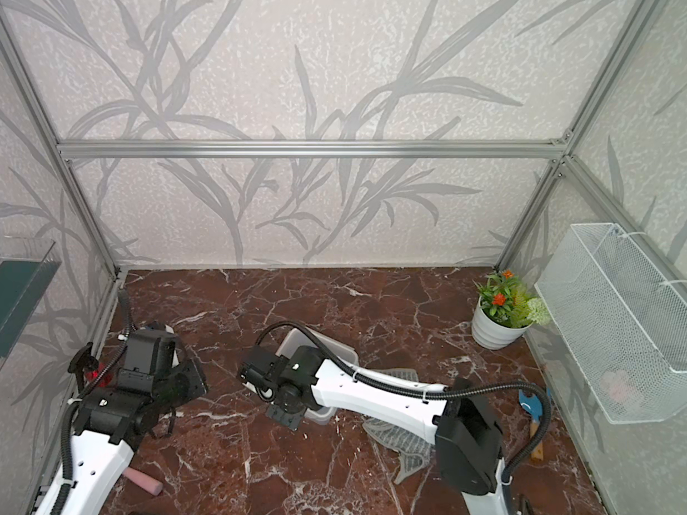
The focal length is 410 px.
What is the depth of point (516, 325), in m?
0.970
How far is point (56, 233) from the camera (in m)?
0.994
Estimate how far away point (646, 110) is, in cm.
77.7
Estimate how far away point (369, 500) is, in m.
0.820
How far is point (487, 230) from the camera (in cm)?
118.4
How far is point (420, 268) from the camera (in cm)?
122.5
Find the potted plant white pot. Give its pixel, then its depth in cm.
(510, 300), 94.1 cm
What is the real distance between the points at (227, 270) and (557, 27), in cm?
93.3
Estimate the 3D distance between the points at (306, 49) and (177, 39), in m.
0.256
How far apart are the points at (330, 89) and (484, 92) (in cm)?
33.5
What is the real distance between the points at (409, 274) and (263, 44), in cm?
71.6
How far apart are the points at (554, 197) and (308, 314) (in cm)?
69.3
